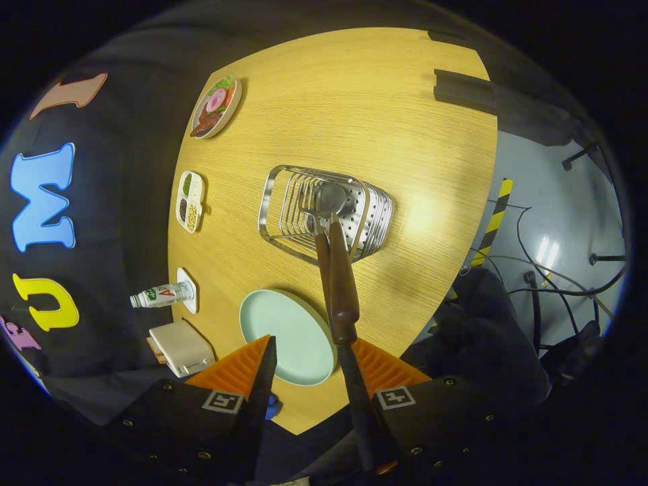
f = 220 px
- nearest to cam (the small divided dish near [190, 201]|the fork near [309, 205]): fork
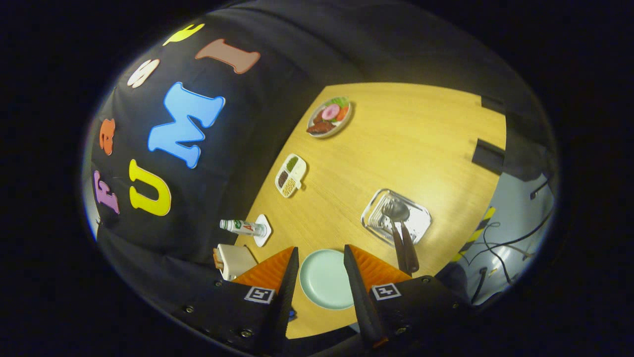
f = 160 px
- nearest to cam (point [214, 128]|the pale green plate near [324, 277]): pale green plate near [324, 277]
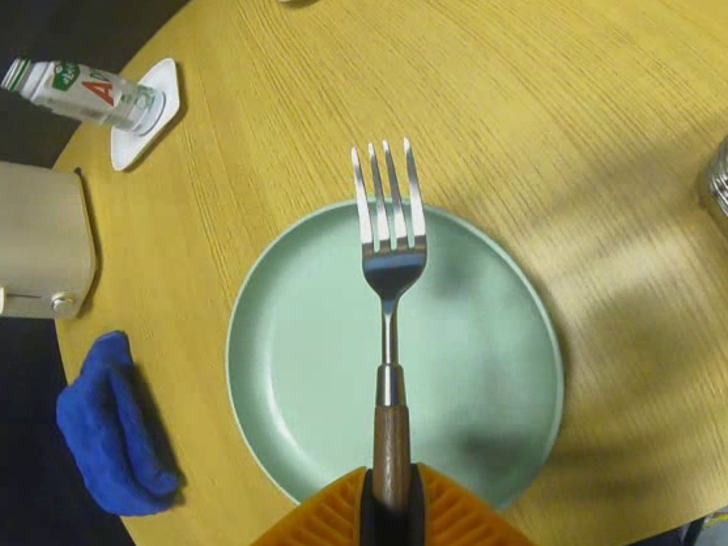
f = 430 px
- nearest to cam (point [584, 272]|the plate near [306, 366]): point [584, 272]
